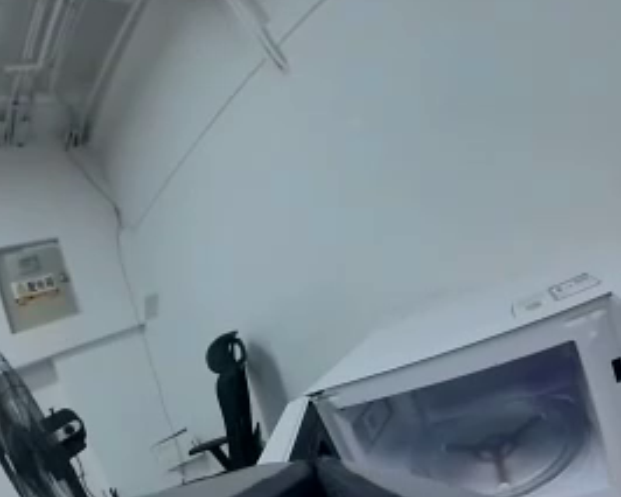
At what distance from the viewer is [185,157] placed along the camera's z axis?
79.37 inches

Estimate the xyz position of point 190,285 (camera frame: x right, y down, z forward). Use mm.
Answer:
(-760, 229, 2161)

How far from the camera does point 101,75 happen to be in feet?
7.38

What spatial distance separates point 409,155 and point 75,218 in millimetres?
2500

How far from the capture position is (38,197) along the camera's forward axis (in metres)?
2.33

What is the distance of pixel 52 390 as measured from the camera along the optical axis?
1.94m

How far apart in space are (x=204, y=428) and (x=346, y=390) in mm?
2356

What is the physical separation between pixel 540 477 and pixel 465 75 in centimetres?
116.6

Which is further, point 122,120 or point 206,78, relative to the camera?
point 122,120

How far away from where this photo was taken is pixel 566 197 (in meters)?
0.96

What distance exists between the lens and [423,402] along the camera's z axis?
666 mm

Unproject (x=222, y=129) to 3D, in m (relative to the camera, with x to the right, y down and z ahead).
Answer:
(-0.455, -0.627, 1.798)

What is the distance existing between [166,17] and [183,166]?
987 mm

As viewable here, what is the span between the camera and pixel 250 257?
1808mm

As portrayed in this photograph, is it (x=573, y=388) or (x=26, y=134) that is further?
(x=26, y=134)

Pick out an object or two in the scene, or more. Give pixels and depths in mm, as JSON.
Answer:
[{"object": "oven", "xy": [545, 383], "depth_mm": 538}]

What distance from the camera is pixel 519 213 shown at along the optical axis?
1048 mm

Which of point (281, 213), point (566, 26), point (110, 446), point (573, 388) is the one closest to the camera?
point (573, 388)
